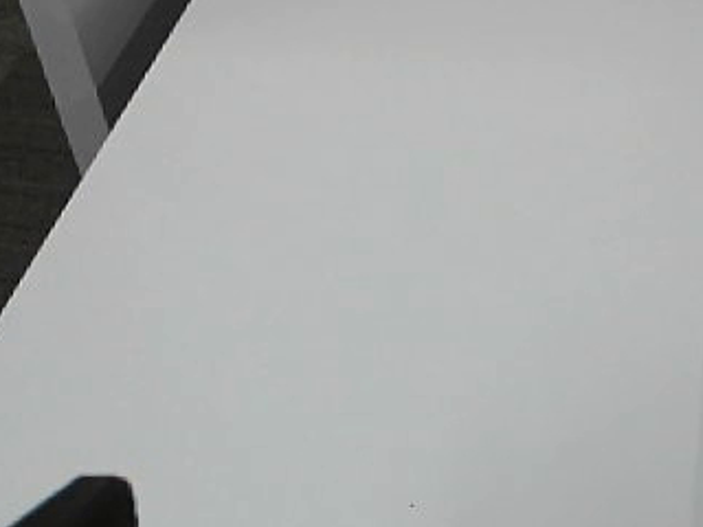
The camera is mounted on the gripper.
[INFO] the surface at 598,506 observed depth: 0.423 m
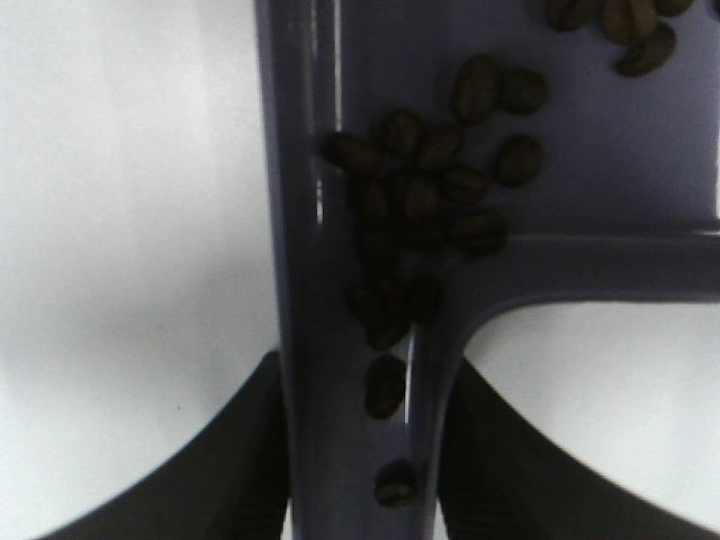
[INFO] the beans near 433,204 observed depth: 0.116 m
